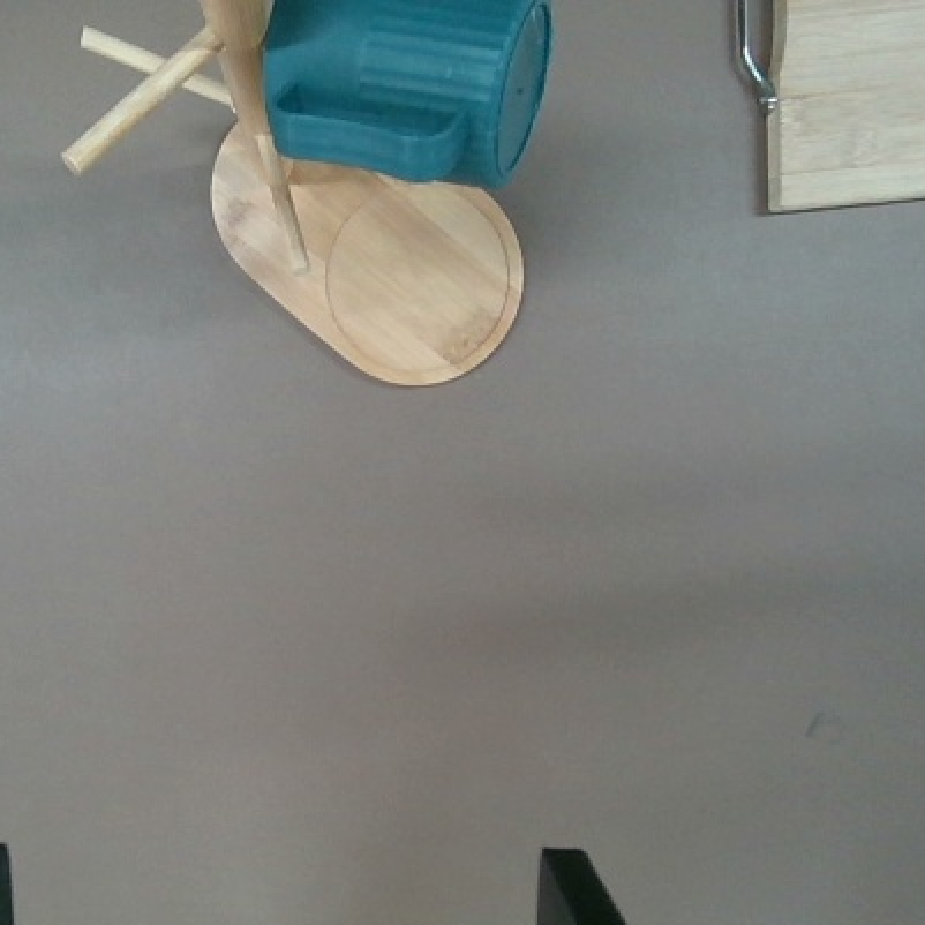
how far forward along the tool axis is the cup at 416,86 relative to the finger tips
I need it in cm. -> 19.0
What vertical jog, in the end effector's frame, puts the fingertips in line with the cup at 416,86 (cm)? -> up 22.6
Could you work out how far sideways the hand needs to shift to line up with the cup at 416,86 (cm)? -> right 4.2
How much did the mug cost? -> I can't tell the mug's price from a photo.
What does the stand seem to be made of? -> It seems to be made of light-coloured wood.
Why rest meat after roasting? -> Resting helps the meat keep more of its juices when it's cut.
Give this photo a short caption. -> Teal mug hanging on a stand
